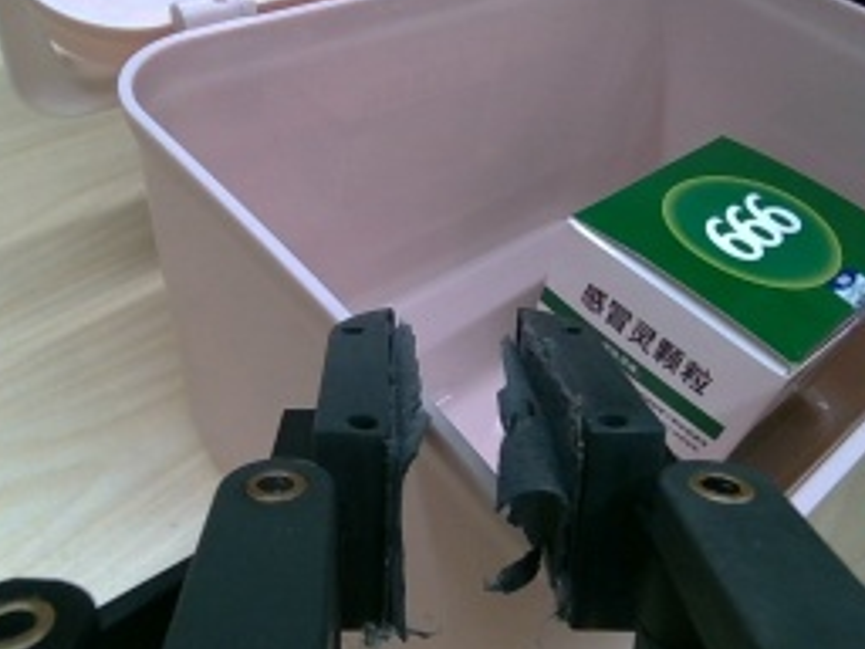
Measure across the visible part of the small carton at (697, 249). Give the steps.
Actual span ≈ 7.7 cm
Edges: (633, 185), (810, 362)
Apparent span = √((810 − 633)² + (362 − 185)²) = 250 px
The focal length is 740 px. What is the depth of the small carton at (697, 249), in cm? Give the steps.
Depth = focal length × actual span ÷ apparent span = 740 × 7.7 ÷ 250 = 22.8 cm
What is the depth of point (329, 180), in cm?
23.5
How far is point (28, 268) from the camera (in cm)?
28.9
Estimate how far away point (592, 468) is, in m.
0.076
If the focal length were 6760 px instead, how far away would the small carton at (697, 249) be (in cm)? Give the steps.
Depth = focal length × actual span ÷ apparent span = 6760 × 7.7 ÷ 250 = 208.2 cm
